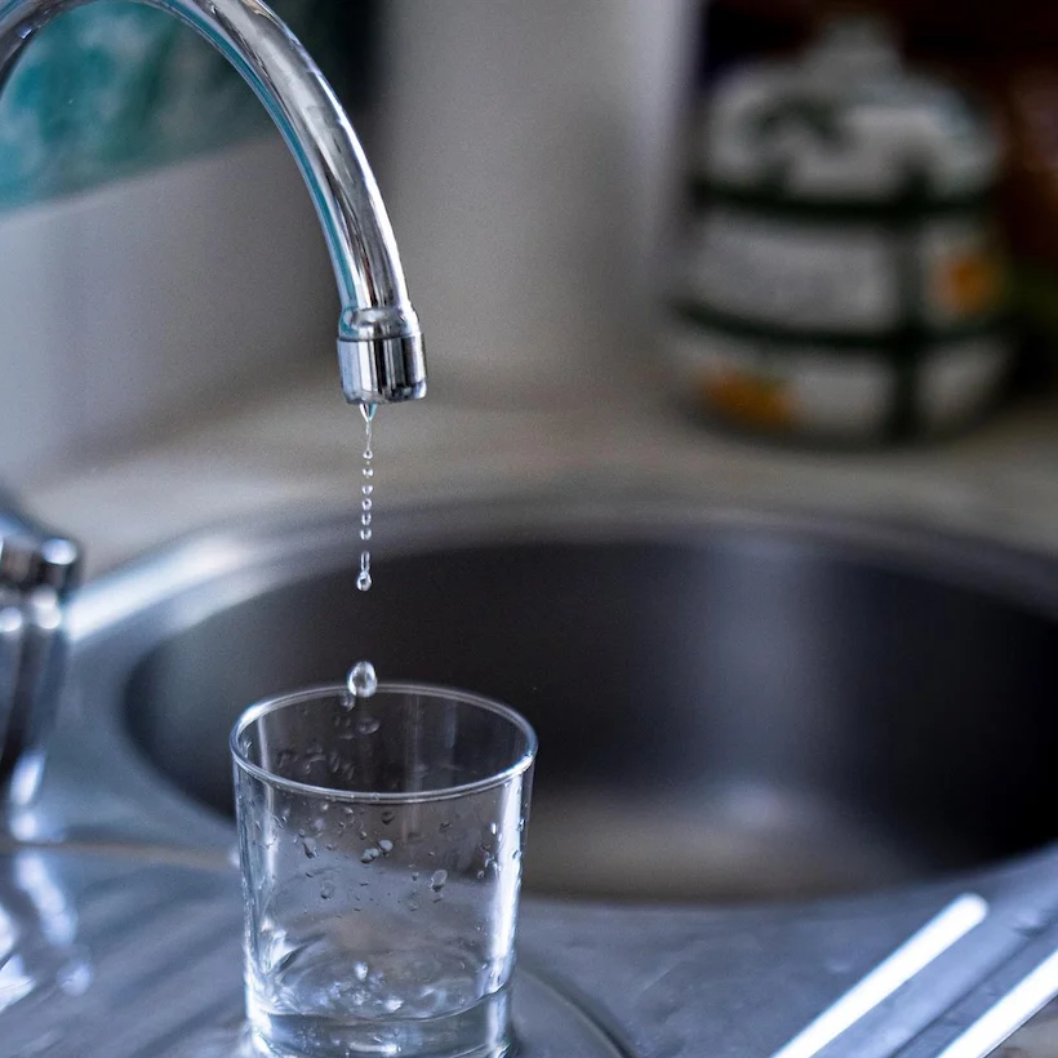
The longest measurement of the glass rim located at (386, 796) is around 0.09 metres.
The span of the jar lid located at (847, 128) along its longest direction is 0.12 metres.
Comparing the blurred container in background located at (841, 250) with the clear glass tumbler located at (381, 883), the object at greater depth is the blurred container in background.
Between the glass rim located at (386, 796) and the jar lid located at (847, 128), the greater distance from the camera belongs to the jar lid.
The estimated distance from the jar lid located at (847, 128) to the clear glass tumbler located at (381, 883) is 0.53 metres.
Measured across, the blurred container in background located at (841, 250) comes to 0.17 metres.
